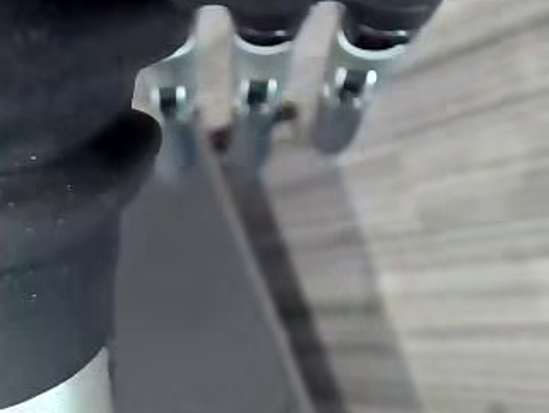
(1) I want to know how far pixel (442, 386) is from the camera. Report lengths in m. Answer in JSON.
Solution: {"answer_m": 0.806}
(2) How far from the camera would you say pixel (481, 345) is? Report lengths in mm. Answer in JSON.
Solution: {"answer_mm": 740}
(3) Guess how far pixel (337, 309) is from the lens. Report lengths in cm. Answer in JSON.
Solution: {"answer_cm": 86.4}
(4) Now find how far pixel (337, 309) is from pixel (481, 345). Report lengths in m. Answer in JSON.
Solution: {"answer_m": 0.218}
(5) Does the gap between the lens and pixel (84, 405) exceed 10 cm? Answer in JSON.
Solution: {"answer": false}
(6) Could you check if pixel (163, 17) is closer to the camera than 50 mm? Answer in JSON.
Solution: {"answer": false}
